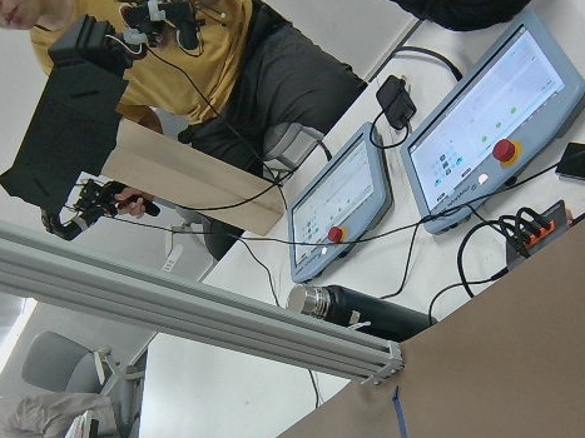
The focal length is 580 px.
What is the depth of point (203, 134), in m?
1.64
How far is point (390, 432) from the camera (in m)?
0.70
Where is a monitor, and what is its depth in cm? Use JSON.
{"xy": [522, 93], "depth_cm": 79.7}
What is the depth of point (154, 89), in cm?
155.1
